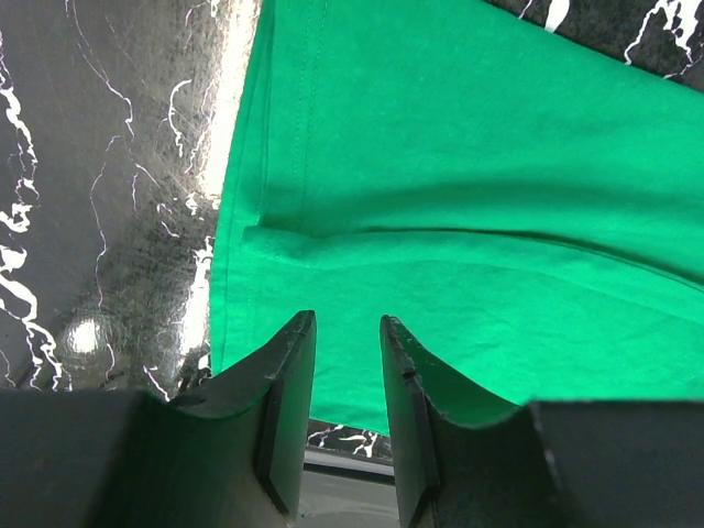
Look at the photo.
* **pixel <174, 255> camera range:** 264 mm.
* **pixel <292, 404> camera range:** 87 mm.
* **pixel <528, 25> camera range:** 184 mm.
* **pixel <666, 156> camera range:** 220 mm.
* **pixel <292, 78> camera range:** 196 mm.
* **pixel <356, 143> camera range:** 216 mm.
